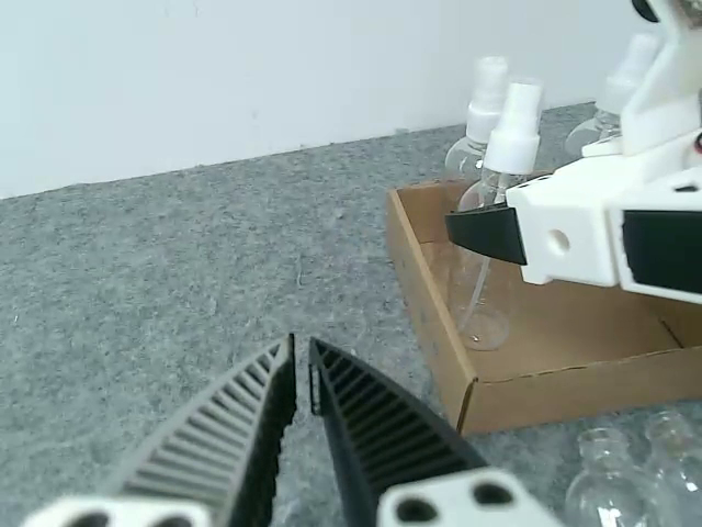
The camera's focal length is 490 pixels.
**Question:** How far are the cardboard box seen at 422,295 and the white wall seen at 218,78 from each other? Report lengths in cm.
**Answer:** 26.8

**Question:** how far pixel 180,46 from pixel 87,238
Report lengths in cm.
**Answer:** 16.6

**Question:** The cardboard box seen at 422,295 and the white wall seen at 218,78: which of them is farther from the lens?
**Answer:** white wall

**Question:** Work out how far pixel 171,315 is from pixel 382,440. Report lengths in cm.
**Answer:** 25.8

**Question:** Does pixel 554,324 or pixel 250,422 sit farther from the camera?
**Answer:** pixel 554,324

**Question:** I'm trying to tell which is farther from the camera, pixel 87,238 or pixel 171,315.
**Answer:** pixel 87,238

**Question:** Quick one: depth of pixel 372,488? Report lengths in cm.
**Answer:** 8.2

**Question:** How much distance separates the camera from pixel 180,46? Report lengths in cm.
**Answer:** 39.0

